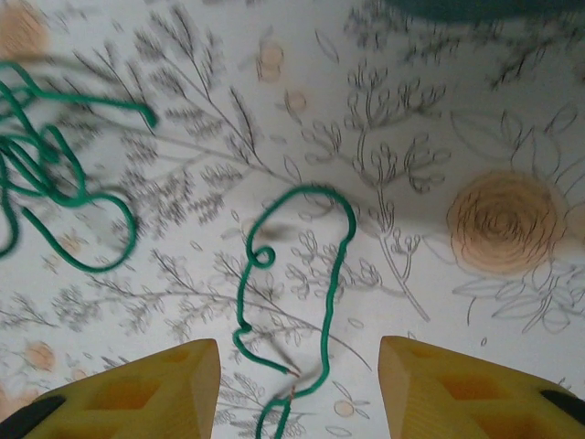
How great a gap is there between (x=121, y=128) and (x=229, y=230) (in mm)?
66

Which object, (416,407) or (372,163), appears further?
(372,163)

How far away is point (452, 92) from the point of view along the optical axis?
126 millimetres

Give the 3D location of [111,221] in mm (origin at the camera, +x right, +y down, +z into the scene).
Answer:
(-86, 1, 166)

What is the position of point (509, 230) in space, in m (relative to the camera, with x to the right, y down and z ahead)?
(0.079, 0.004, 0.130)

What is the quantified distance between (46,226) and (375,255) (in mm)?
159

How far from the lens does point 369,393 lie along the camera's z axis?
0.504 ft

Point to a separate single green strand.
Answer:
(332,303)

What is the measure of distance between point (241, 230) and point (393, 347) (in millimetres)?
88

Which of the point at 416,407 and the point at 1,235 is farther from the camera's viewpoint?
the point at 1,235

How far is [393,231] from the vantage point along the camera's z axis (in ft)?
0.457

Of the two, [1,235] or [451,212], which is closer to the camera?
[451,212]

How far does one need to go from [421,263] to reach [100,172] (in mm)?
146

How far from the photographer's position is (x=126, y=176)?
0.160 metres

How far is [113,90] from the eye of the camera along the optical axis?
154 mm

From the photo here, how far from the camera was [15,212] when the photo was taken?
0.583 ft

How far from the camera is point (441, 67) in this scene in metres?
0.125

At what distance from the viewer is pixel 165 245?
0.162 meters
